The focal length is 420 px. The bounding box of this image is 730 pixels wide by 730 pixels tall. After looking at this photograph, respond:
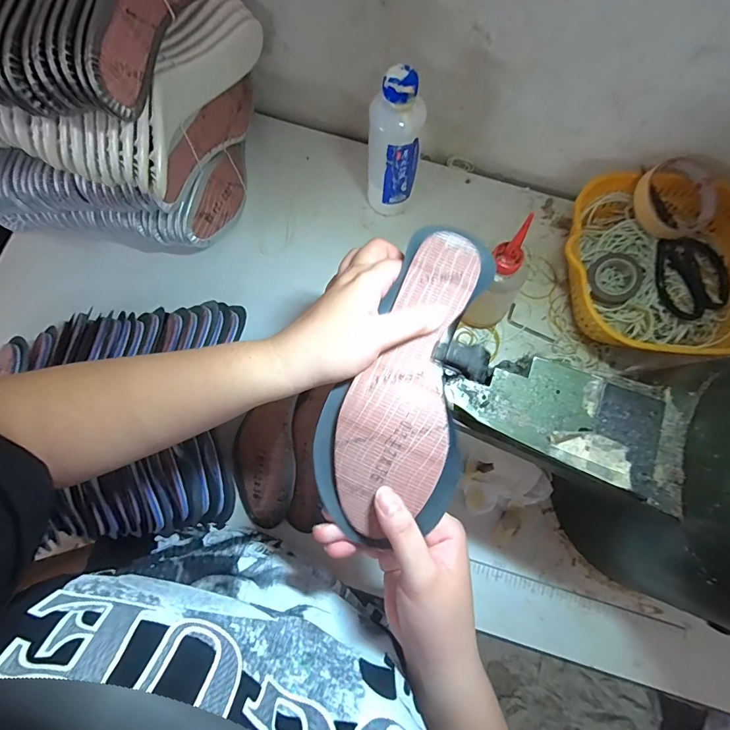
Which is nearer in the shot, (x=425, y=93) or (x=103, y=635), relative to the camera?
(x=103, y=635)

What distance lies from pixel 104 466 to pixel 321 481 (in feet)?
0.510

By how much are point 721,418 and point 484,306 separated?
26.1 centimetres

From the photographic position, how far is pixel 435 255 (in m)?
0.320

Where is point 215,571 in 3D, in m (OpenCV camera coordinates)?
(-0.119, 0.164, 0.331)

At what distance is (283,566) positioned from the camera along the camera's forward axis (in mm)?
356

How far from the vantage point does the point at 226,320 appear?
1.527 feet

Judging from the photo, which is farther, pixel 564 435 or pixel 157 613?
pixel 564 435

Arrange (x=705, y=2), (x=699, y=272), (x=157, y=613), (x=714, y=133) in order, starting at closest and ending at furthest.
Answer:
(x=157, y=613) → (x=705, y=2) → (x=714, y=133) → (x=699, y=272)

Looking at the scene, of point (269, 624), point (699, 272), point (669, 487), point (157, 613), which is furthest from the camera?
point (699, 272)

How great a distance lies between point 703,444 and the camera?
27.9 centimetres

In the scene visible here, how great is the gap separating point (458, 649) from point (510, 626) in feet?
0.684

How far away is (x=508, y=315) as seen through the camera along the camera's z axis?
50.5cm

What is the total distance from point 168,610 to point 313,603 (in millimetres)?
150

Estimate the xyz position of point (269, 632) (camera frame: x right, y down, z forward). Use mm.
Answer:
(-57, 160, 250)

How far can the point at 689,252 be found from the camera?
0.462 m

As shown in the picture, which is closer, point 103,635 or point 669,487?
point 103,635

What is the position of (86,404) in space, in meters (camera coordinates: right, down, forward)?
(-0.179, 0.025, 0.269)

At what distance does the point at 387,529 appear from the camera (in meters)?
0.276

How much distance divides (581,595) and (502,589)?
0.277 feet

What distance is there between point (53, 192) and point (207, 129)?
0.529ft

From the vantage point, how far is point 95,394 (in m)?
0.273

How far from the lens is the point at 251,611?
0.257 m
